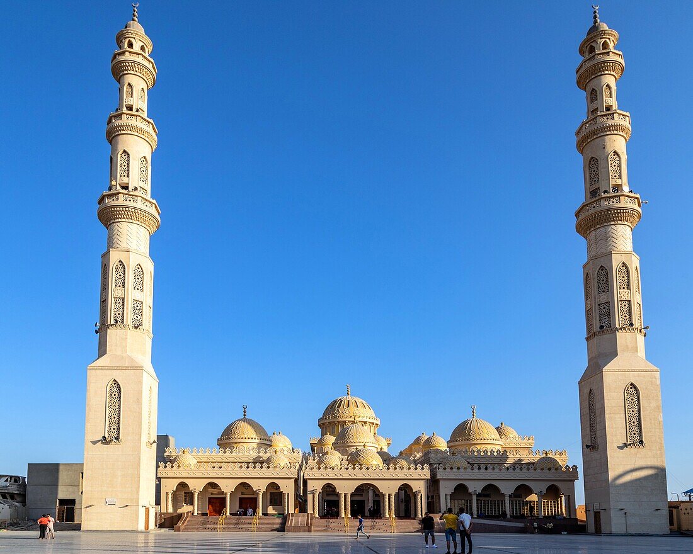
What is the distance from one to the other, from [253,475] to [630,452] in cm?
2035

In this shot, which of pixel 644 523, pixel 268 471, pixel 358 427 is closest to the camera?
pixel 644 523

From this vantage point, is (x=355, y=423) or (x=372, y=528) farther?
(x=355, y=423)

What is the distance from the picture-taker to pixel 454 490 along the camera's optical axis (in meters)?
44.8

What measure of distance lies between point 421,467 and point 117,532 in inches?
733

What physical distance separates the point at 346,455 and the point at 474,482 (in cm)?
944

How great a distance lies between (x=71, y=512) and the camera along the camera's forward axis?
4447cm

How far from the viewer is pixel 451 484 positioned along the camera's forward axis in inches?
1738

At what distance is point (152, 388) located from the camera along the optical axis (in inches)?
1523

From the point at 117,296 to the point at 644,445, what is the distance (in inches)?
1006

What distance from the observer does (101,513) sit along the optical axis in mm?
34875

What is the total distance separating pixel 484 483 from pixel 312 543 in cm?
2328

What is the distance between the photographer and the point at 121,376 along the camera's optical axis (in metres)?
36.6

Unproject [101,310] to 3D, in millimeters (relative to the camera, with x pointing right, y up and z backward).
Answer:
(-11920, -1611, -38188)

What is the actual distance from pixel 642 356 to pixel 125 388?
79.5ft

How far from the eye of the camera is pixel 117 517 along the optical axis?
34.9 meters

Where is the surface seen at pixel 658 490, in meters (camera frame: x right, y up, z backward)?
(13.93, -9.55, -35.00)

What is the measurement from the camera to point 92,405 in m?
36.3

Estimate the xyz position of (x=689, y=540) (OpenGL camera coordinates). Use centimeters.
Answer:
(1213, -933, -2773)

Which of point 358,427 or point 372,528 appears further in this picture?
point 358,427

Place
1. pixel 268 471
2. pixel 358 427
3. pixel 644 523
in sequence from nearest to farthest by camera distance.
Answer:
pixel 644 523 → pixel 268 471 → pixel 358 427

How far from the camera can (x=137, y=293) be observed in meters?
38.3

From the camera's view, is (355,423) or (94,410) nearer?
(94,410)
